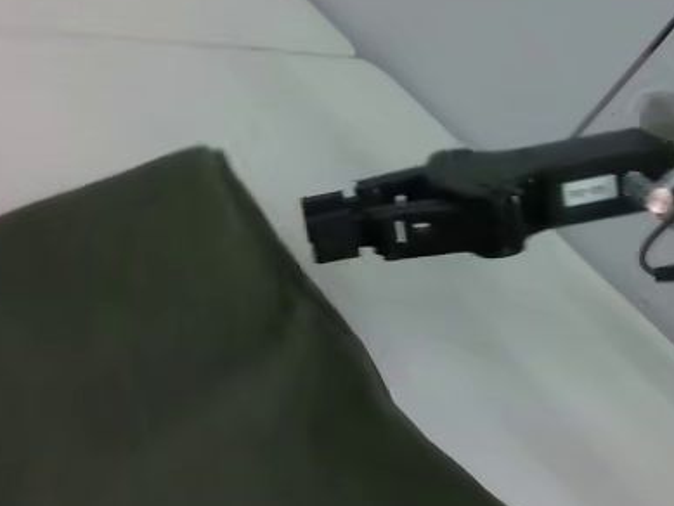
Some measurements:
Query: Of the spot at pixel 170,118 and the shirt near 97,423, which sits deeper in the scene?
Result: the spot at pixel 170,118
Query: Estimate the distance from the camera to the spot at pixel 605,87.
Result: 31.9 in
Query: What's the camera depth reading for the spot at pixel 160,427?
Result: 14.8 in
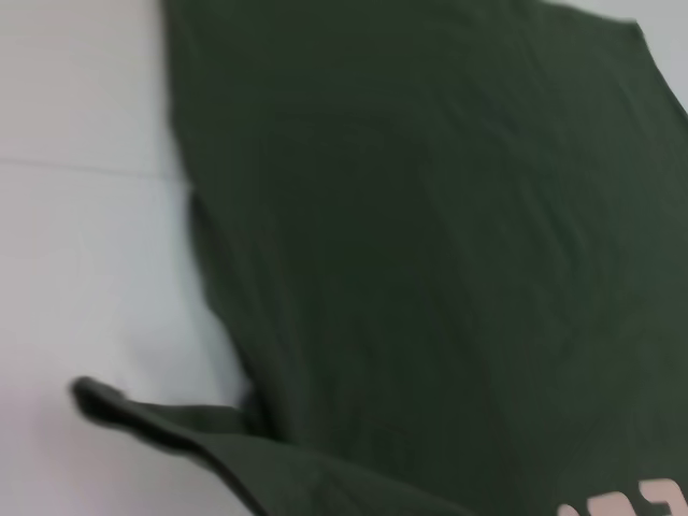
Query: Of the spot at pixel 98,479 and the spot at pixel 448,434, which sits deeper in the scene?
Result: the spot at pixel 448,434
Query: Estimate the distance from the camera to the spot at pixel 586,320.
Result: 16.7 in
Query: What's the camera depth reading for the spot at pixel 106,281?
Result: 12.1 in
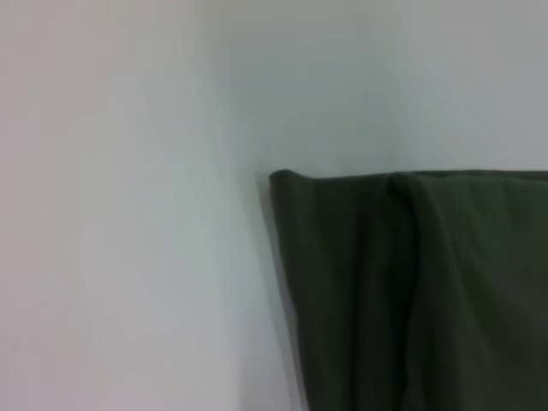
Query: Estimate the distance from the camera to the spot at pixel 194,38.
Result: 9.9 in
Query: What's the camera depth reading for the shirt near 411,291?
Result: 9.5 in
